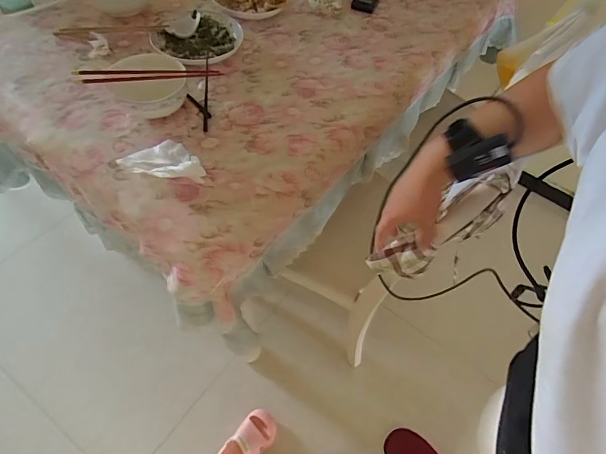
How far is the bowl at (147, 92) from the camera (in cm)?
72.9
